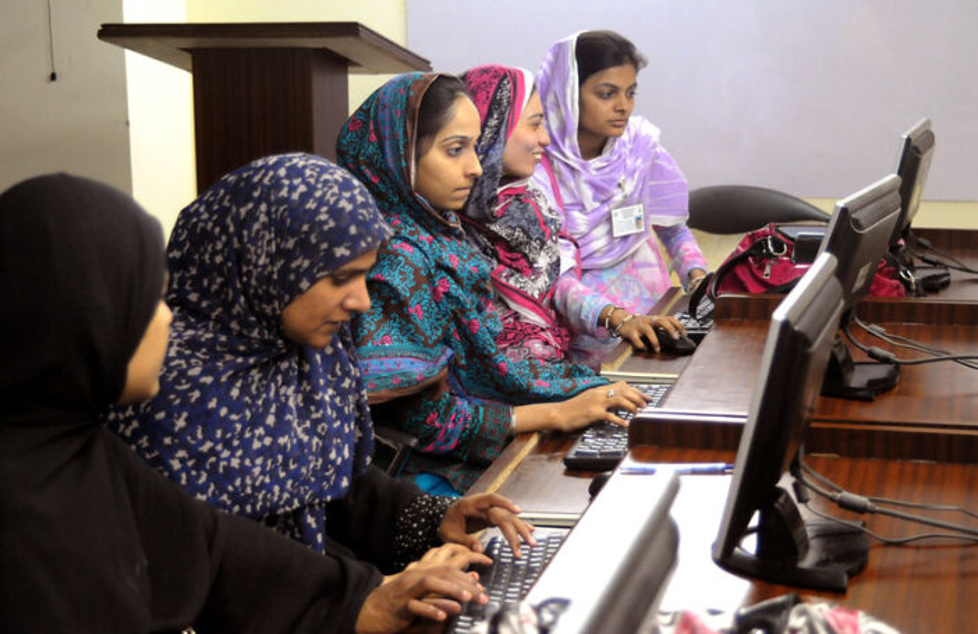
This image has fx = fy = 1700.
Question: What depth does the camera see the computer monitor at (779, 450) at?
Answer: approximately 2.02 metres

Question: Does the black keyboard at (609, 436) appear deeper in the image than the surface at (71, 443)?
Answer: yes

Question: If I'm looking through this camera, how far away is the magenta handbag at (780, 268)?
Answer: approximately 3.70 metres

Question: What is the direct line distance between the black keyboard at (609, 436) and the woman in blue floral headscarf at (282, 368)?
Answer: approximately 0.63 metres

